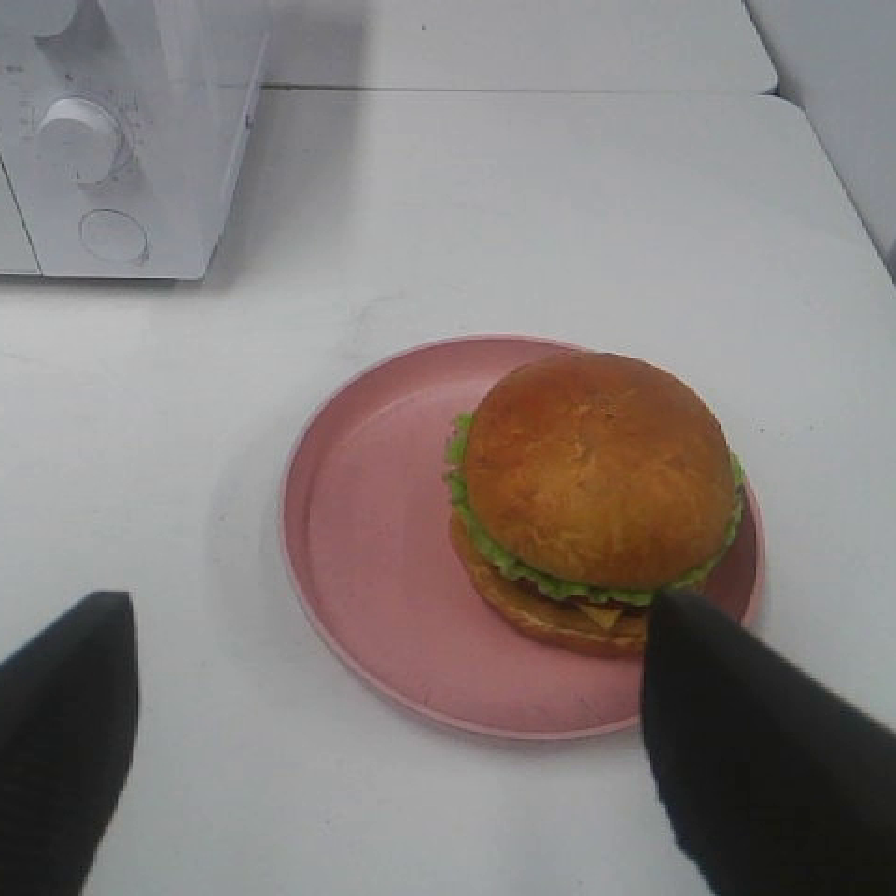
L/R offset from the gripper to the burger at (598, 497) - right 76 mm
sideways alignment to the pink plate at (372, 560) - left 3 mm
the pink plate at (372, 560) approach depth from fingertips - 262 mm
end effector to the burger at (598, 497) axial - 192 mm
